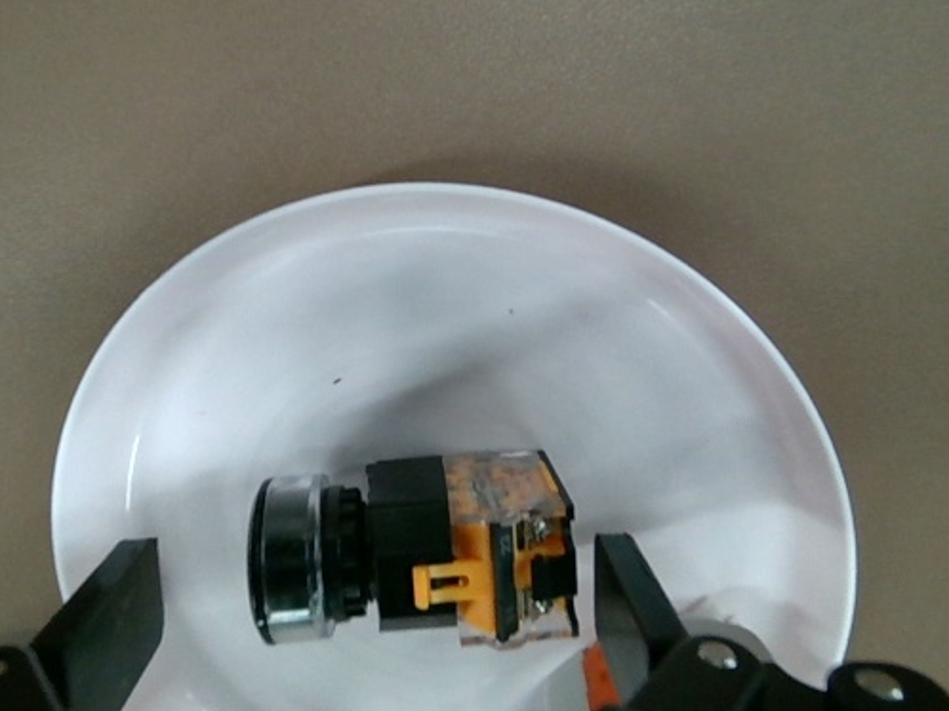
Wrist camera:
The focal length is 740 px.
The hand-frame displacement from the fingertips to the white plate at pixel (355, 326) is 0.6 centimeters left, 4.7 centimeters up and 1.7 centimeters forward.
